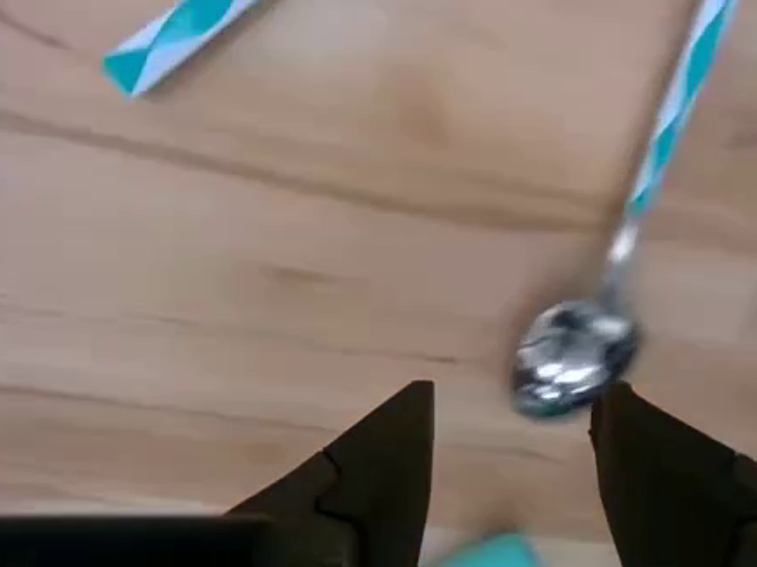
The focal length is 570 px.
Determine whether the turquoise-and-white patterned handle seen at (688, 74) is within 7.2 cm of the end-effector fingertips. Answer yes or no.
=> No
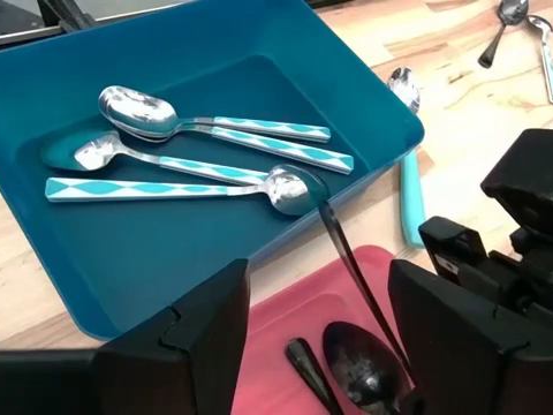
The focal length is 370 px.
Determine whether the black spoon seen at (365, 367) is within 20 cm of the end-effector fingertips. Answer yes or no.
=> Yes
